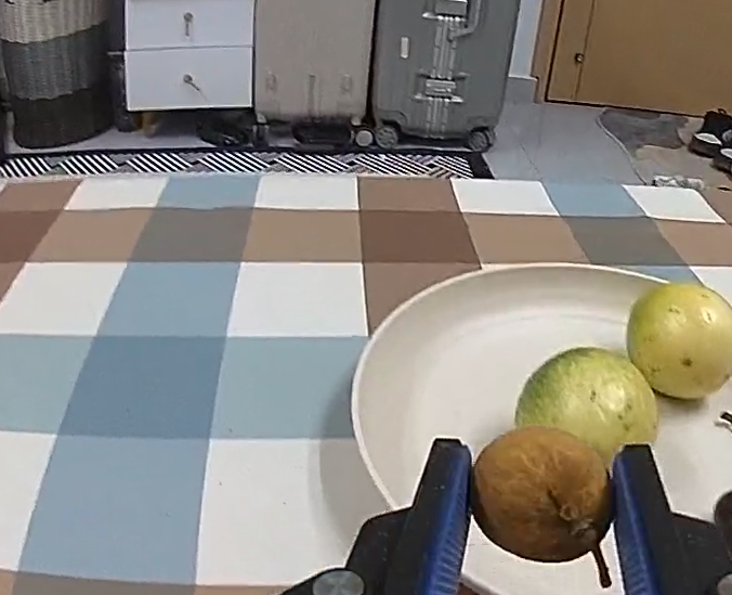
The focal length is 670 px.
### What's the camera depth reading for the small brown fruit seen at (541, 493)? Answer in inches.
Maybe 4.6 in.

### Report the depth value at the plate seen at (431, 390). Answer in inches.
12.0 in, roughly.

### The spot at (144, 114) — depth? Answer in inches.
That's 80.3 in.

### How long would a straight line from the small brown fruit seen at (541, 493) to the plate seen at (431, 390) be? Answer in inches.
Around 7.4 in, point to point.

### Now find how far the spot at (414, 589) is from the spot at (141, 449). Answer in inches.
Around 8.8 in, point to point.

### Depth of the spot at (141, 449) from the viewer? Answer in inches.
About 10.9 in from the camera.

